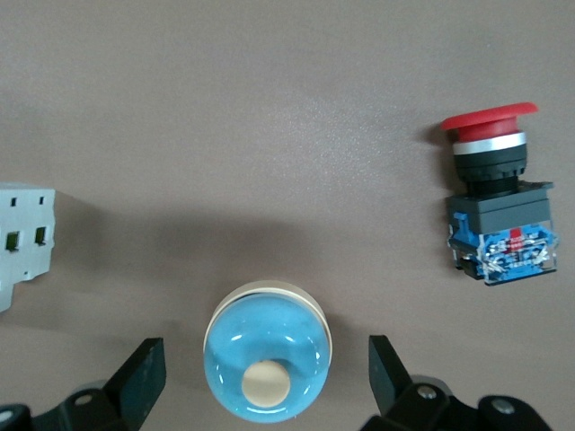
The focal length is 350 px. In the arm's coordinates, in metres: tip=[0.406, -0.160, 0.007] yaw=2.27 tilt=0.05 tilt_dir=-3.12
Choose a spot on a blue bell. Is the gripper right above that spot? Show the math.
Blue bell: pixel (268, 364)
Where the gripper would land: (266, 343)
Offset right in the picture ~ 0.001 m
Offset up in the picture ~ 0.001 m
Picture right, in the arm's axes = (cos(yaw), sin(yaw)) = (cos(2.27), sin(2.27)) = (-0.644, 0.765)
Picture up, in the arm's axes = (-sin(yaw), cos(yaw)) = (-0.765, -0.644)
Move = offset right * picture right + offset up * picture up = 0.001 * (-0.644, 0.765) + 0.001 * (-0.765, -0.644) = (-0.001, 0.000) m
Goal = tip + move = (0.406, -0.160) + (-0.001, 0.000) = (0.405, -0.160) m
Length of the move = sqrt((-0.001)**2 + 0.000**2) = 0.001 m
Lined up (within 0.02 m)? 0.001 < 0.02, so yes
